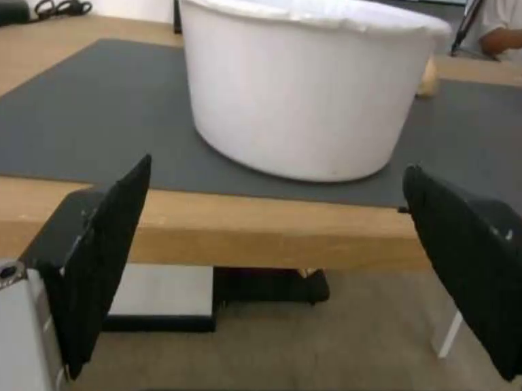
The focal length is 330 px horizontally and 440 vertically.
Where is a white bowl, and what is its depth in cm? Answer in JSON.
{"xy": [304, 79], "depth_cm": 21.5}
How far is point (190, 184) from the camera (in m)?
0.240
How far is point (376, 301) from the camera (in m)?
1.345
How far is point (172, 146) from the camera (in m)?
0.284
